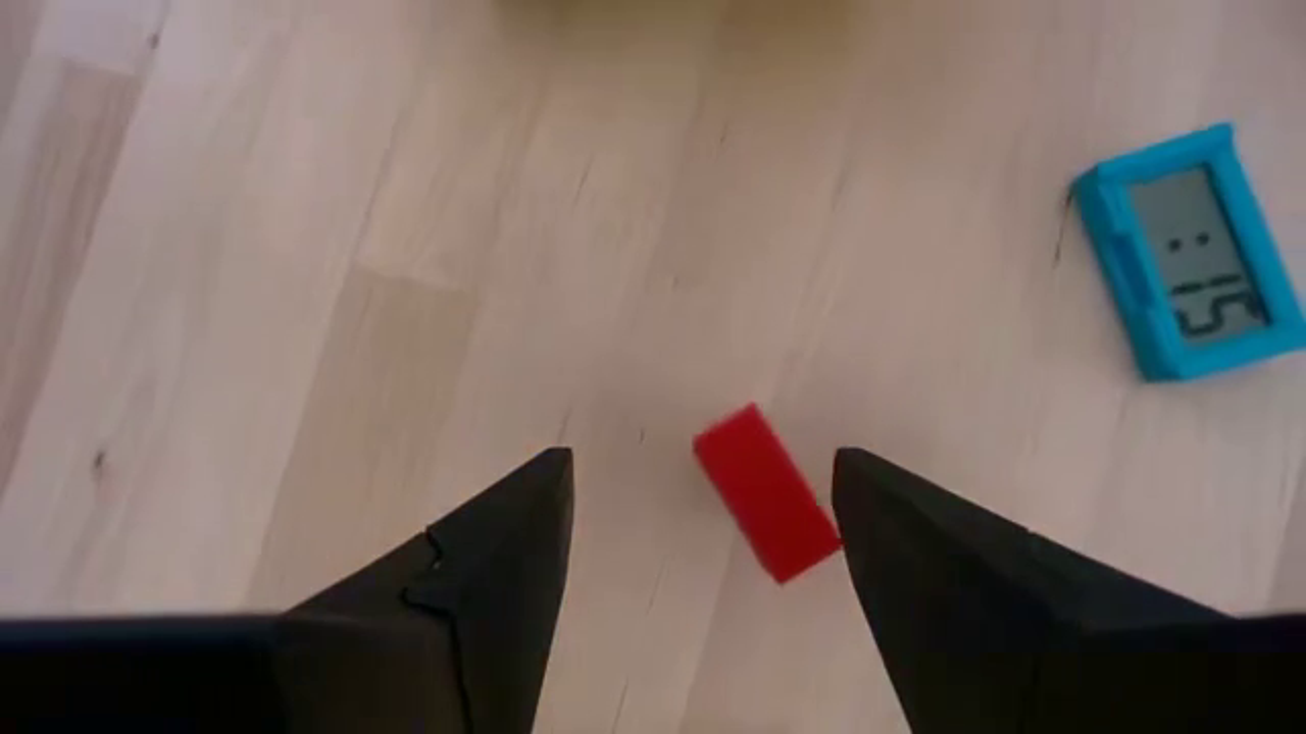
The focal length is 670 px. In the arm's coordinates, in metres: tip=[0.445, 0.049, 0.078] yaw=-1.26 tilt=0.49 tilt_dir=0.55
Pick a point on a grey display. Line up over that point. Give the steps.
Grey display: at (1217, 306)
Spot straight below the gripper: (722, 458)
Gap right in the image: about 0.130 m
Gap up in the image: about 0.040 m
Image right, in the arm's axes = (cos(yaw), sin(yaw)) = (cos(-1.26), sin(-1.26)) = (0.306, -0.952)
Image up, in the arm's axes = (-sin(yaw), cos(yaw)) = (0.952, 0.306)
Move = gap right * image right + gap up * image up = 0.130 * (0.306, -0.952) + 0.040 * (0.952, 0.306) = (0.078, -0.112) m
Goal = tip + move = (0.445, 0.049) + (0.078, -0.112) = (0.523, -0.063) m
Length of the move = sqrt(0.078^2 + (-0.112)^2) = 0.136 m
Lined up to begin with (within 0.02 m)? 0.136 >= 0.02, so no
